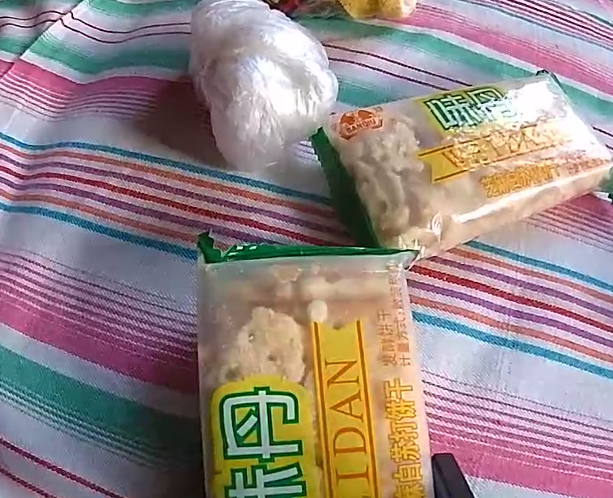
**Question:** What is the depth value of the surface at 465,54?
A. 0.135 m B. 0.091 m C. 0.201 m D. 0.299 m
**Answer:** C

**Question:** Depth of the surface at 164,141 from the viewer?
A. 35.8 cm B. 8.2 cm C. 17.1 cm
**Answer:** C

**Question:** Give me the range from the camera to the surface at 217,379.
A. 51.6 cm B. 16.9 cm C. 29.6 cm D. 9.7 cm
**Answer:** D

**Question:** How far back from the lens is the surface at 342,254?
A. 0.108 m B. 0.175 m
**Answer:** A

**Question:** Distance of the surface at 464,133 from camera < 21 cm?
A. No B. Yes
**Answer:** B

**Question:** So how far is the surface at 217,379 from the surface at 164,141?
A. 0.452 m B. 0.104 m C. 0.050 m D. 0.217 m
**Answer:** B

